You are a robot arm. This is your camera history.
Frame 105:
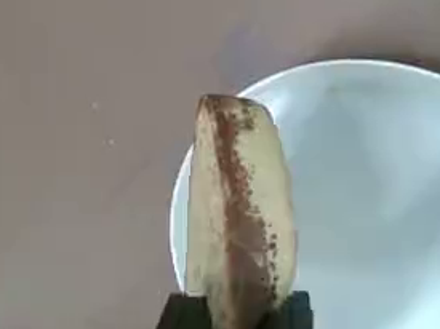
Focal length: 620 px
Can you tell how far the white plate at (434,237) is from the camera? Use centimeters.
25.1 centimeters
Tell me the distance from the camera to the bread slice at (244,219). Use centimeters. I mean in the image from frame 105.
13.2 centimeters
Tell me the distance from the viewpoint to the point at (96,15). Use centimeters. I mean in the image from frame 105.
30.1 centimeters
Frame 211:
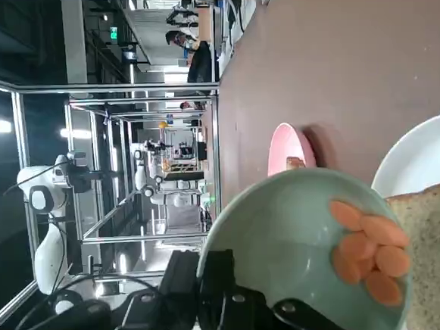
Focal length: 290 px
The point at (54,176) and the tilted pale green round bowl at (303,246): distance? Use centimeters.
105.7 centimeters
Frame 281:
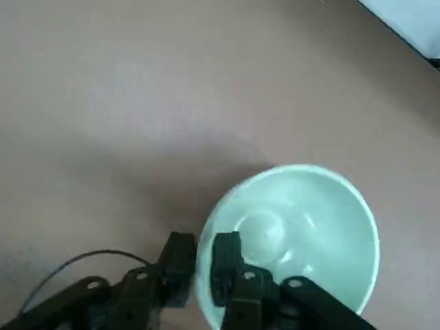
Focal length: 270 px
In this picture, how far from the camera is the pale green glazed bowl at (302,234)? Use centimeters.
19.3 centimeters
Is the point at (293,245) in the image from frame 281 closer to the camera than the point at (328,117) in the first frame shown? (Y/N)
Y
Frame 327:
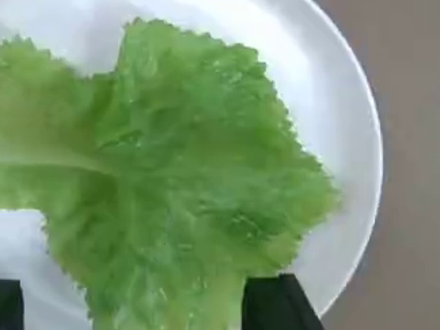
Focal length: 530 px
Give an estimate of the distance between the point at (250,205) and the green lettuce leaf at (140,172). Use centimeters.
4.4 centimeters
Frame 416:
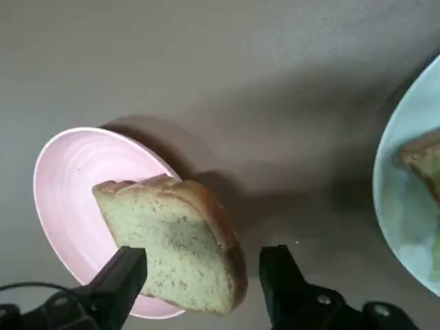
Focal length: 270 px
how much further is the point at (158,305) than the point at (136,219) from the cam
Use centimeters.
5.2 centimeters
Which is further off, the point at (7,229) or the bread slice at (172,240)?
The point at (7,229)
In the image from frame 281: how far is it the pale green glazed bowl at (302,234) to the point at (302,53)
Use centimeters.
14.3 centimeters
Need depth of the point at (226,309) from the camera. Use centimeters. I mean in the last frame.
18.6 centimeters
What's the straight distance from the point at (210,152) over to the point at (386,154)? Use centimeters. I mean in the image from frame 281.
15.2 centimeters
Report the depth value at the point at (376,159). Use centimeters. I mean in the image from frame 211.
27.4 centimeters
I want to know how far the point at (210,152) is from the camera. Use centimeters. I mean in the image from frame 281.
20.8 centimeters
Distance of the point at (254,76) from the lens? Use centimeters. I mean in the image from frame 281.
21.0 centimeters
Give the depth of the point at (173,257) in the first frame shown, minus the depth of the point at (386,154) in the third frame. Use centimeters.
7.5 centimeters
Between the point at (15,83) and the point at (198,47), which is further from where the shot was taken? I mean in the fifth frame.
The point at (15,83)
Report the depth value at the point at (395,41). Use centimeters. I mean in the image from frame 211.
24.3 centimeters
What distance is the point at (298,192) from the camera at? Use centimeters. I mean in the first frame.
27.3 centimeters
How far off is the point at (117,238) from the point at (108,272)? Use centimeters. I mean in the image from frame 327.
1.4 centimeters
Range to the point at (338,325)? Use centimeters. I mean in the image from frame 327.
25.0 centimeters
